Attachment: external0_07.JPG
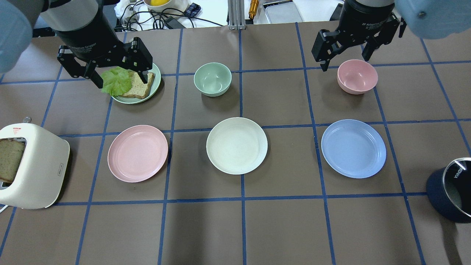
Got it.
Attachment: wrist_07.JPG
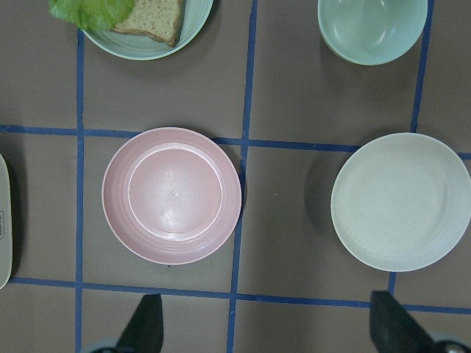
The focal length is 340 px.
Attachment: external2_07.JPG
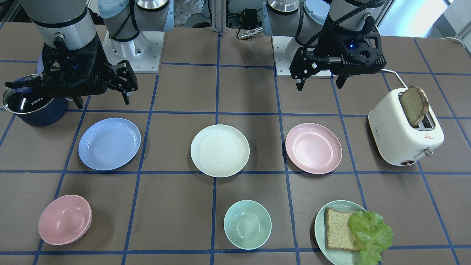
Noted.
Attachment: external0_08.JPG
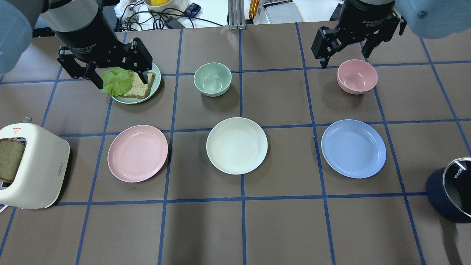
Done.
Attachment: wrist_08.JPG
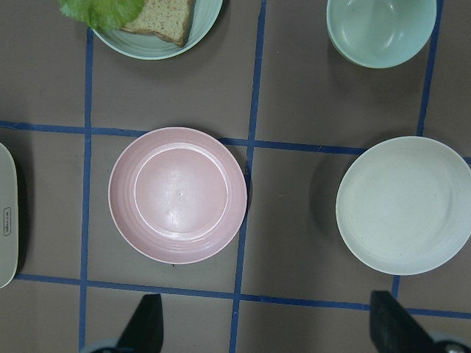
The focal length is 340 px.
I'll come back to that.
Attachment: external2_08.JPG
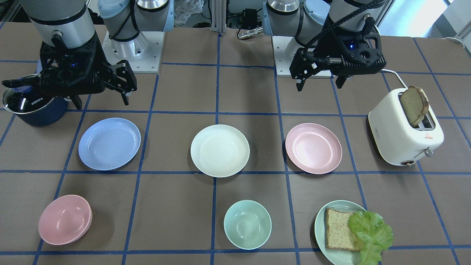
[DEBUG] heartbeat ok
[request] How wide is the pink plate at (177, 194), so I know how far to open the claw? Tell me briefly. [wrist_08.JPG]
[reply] Just about 20.4 cm.
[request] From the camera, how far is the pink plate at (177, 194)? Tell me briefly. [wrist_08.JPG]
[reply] Close to 51.6 cm.
